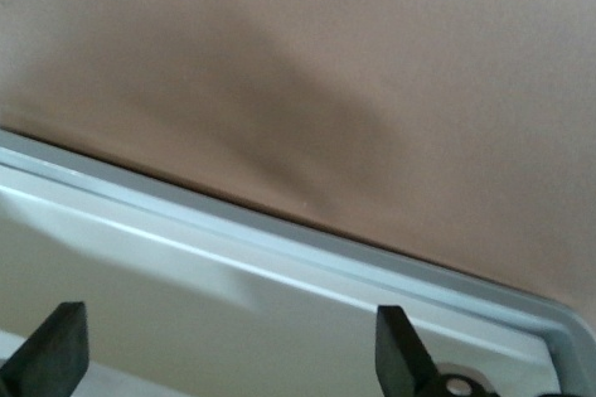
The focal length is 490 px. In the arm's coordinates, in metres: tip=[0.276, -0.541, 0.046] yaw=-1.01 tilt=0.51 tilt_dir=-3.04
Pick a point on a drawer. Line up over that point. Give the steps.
Drawer: at (236, 269)
Where the gripper would land: (232, 332)
Offset right in the image: about -0.008 m
Offset up in the image: about -0.001 m
Image right, in the arm's axes = (cos(yaw), sin(yaw)) = (cos(-1.01), sin(-1.01)) = (0.532, -0.847)
Image up, in the arm's axes = (-sin(yaw), cos(yaw)) = (0.847, 0.532)
Move = offset right * image right + offset up * image up = -0.008 * (0.532, -0.847) + (-0.001) * (0.847, 0.532) = (-0.005, 0.006) m
Goal = tip + move = (0.276, -0.541) + (-0.005, 0.006) = (0.271, -0.535) m
Distance to move = sqrt((-0.005)^2 + 0.006^2) = 0.008 m
Lined up before moving (within 0.02 m)? 0.008 < 0.02, so yes
